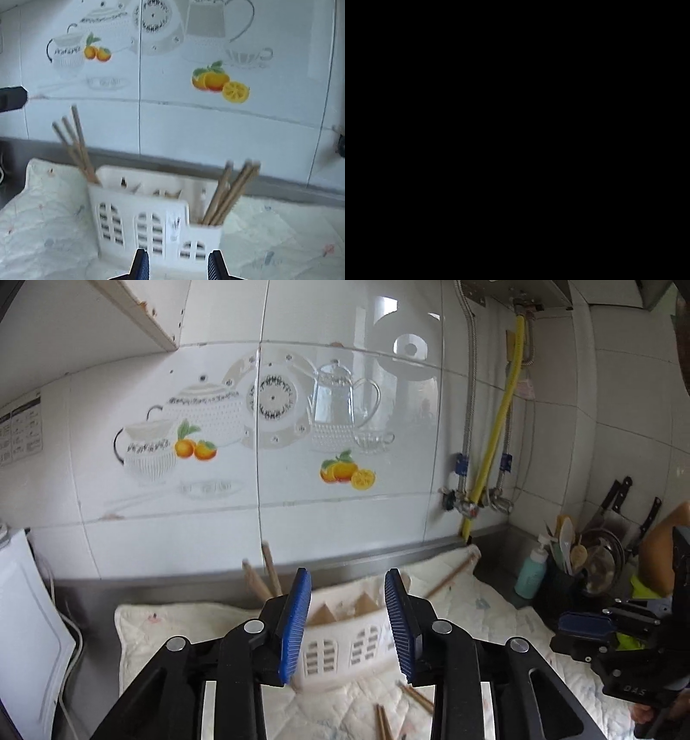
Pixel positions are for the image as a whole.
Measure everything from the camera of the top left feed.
Is the distance from the camera to the quilted mat seen at (39, 243) greater than the distance to the spot at (176, 262)? Reply YES or NO.
=> YES
Could you work out the distance between the quilted mat seen at (39, 243) and the caddy seen at (142, 217) in inches?
=> Roughly 9.3 inches
How much farther away does the spot at (207, 139) sit than the caddy seen at (142, 217) in inches?
=> Roughly 5.7 inches
What distance separates the spot at (157, 29) from the camera in inches?
=> Roughly 17.7 inches
I want to know how far the spot at (172, 48) is from the camera. Give it in inches.
=> Roughly 17.8 inches
Using depth, how far is the spot at (304, 79) from the spot at (172, 48) in inches?
=> Roughly 9.0 inches
